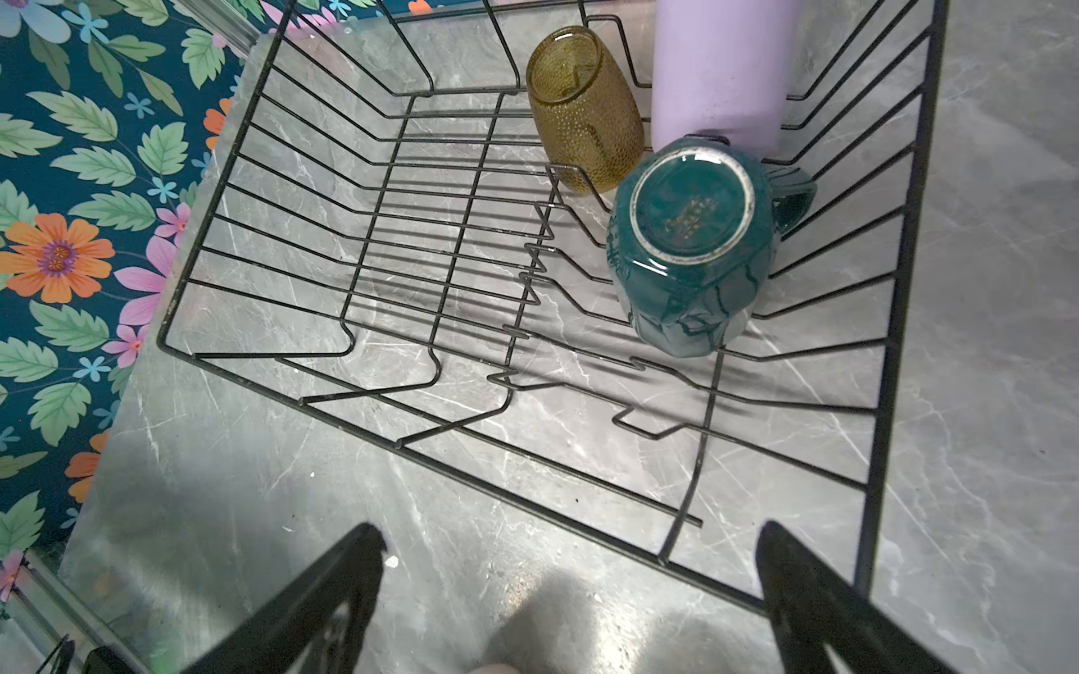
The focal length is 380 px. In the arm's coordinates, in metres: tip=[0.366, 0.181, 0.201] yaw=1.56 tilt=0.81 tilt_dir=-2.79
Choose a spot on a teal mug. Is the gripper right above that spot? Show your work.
Teal mug: at (706, 209)
Going straight down, the gripper lands at: (655, 474)
Error right in the picture: about 0.044 m
Error up in the picture: about 0.102 m
Picture right, in the arm's axes = (cos(yaw), sin(yaw)) = (cos(1.56), sin(1.56)) = (0.011, 1.000)
Picture up, in the arm's axes = (-sin(yaw), cos(yaw)) = (-1.000, 0.011)
Move = error right * picture right + error up * picture up = 0.044 * (0.011, 1.000) + 0.102 * (-1.000, 0.011) = (-0.102, 0.045) m
Target = tip + move = (0.366, 0.181) + (-0.102, 0.045) = (0.264, 0.226) m
Distance to move = sqrt((-0.102)^2 + 0.045^2) = 0.111 m
Lined up (within 0.02 m)? 0.111 >= 0.02, so no
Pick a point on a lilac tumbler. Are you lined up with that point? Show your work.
Lilac tumbler: at (725, 43)
Going straight down, the gripper lands at: (655, 474)
Error right in the picture: about 0.058 m
Error up in the picture: about 0.169 m
Picture right, in the arm's axes = (cos(yaw), sin(yaw)) = (cos(1.56), sin(1.56)) = (0.011, 1.000)
Picture up, in the arm's axes = (-sin(yaw), cos(yaw)) = (-1.000, 0.011)
Move = error right * picture right + error up * picture up = 0.058 * (0.011, 1.000) + 0.169 * (-1.000, 0.011) = (-0.168, 0.060) m
Target = tip + move = (0.366, 0.181) + (-0.168, 0.060) = (0.198, 0.241) m
Distance to move = sqrt((-0.168)^2 + 0.060^2) = 0.178 m
Lined up (within 0.02 m)? 0.178 >= 0.02, so no
